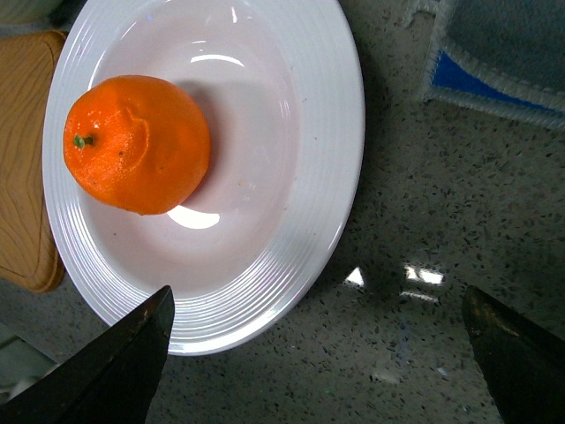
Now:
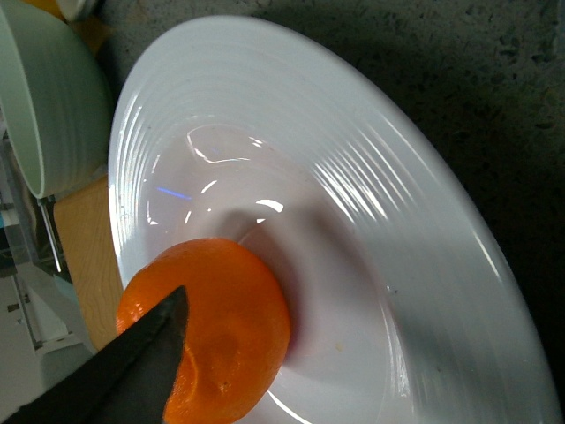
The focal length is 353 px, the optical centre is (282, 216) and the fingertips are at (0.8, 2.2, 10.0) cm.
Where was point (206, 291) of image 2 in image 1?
[166, 102]
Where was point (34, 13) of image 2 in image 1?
out of view
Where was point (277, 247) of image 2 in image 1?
[217, 108]
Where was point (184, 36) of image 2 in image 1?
out of view
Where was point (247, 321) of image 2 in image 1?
[189, 136]
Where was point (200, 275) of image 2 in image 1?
[164, 92]
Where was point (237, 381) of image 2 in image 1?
[170, 170]
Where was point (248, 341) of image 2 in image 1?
[186, 147]
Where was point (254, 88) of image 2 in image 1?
out of view
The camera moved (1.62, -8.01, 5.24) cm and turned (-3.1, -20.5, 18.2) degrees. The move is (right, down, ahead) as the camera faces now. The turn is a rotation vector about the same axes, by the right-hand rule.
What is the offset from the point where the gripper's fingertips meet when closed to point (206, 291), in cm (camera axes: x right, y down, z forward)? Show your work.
Same point in image 1: (166, 102)
Lens distortion: small
Corrected for the turn = (166, 102) rotated by (3.1, 20.5, -18.2) degrees = (263, 110)
Disparity in y = 110 - 291 = -181 px
Pixels from centre = 110 - 216 = -106 px
Depth = (focal length * move down - pixels from centre * move ahead) / disparity = (353 * (-8.01) - (-106) * 5.24) / (-181) = (-2827.53 - (-555.44)) / (-181) = -2272.09 / (-181) = 12.6 cm
Right of the camera = (x - centre x) * depth / focal length = (206 - 282) * 12.6 / 353 = -2.7 cm
Down from the camera = (y - centre y) * depth / focal length = (291 - 216) * 12.6 / 353 = 2.7 cm
Offset = (right, down, depth) - fingertips = (-2.7, 2.7, 12.6) - (0.8, 2.2, 10.0) = (-3.5, 0.5, 2.6) cm
Between the fingers? no
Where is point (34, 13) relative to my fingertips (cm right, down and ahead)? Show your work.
Same point in image 1: out of view, so can't triangulate
Estimated depth: about 21.2 cm
Right of the camera: about -15.1 cm
Down from the camera: about -12.3 cm
Offset = (right, down, depth) - fingertips = (-15.1, -12.3, 21.2) - (0.8, 2.2, 10.0) = (-15.9, -14.5, 11.2) cm
Between the fingers? no
